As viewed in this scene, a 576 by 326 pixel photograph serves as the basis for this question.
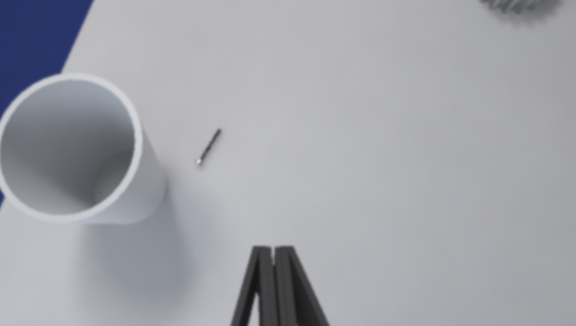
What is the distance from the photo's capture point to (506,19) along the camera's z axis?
0.337 metres

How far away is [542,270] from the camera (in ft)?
0.990

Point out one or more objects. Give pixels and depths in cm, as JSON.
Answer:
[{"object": "bolt", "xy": [208, 147], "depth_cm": 31.0}, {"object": "cup", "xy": [76, 154], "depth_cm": 27.8}]

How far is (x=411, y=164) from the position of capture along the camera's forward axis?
314 mm

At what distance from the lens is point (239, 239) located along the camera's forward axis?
0.301 m

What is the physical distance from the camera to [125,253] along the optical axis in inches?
11.72

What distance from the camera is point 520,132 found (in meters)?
0.320
